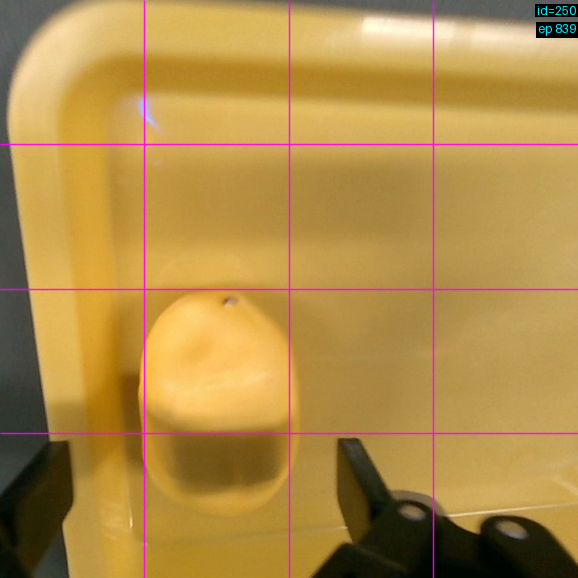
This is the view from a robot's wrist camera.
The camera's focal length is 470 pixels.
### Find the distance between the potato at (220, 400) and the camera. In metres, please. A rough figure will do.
around 0.16 metres

